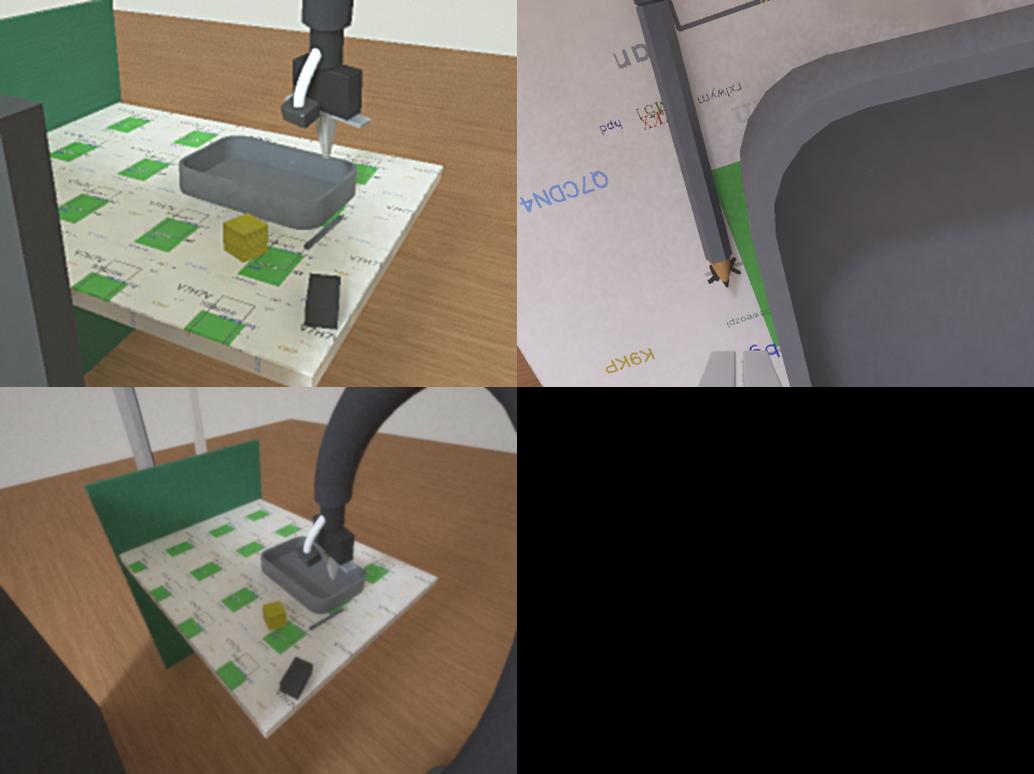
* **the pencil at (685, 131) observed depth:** 18.8 centimeters
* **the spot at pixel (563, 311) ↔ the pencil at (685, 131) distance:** 9.5 centimeters
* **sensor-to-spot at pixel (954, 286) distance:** 23.5 centimeters
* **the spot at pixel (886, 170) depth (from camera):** 21.1 centimeters
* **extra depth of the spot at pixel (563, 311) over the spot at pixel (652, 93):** 3.0 centimeters
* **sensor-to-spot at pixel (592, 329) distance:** 22.6 centimeters
